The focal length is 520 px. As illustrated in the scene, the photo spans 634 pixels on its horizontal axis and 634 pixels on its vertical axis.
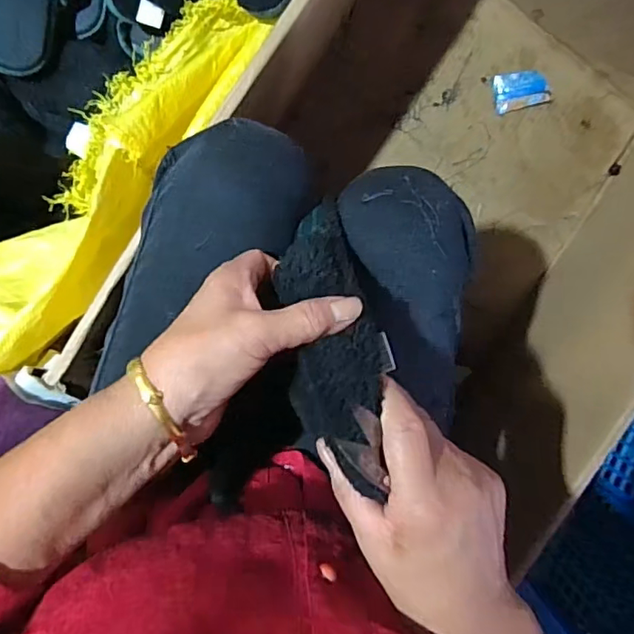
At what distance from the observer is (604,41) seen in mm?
697

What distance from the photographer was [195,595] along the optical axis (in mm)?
245

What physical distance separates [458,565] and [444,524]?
0.022 meters

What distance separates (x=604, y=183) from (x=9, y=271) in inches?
31.93

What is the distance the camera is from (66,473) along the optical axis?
233mm

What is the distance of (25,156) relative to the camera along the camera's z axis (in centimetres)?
57.5

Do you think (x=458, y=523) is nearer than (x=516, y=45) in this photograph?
Yes

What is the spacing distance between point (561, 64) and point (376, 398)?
27.88 inches

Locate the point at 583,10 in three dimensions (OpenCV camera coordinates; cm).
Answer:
(33.5, -39.1, 64.6)

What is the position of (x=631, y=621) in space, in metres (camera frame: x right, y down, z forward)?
(0.304, 0.293, 0.562)

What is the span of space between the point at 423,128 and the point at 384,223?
46.3 centimetres

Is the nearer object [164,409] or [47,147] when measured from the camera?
[164,409]

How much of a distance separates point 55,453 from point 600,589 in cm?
59.8

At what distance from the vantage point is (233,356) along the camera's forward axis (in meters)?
0.249

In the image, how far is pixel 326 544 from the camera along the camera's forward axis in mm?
299

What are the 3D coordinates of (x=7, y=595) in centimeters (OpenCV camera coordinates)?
(-13.7, 12.1, 23.3)

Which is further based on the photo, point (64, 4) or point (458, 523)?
point (64, 4)

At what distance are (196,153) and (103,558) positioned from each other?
0.798 ft

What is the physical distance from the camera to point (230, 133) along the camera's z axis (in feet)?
1.093

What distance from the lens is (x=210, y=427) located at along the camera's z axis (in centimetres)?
27.0

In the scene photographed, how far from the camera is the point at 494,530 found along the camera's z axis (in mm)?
276

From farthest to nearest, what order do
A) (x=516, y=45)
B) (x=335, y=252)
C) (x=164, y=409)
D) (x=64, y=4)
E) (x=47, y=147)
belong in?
(x=516, y=45)
(x=47, y=147)
(x=64, y=4)
(x=335, y=252)
(x=164, y=409)

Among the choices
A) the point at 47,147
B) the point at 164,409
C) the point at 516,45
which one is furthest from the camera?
the point at 516,45
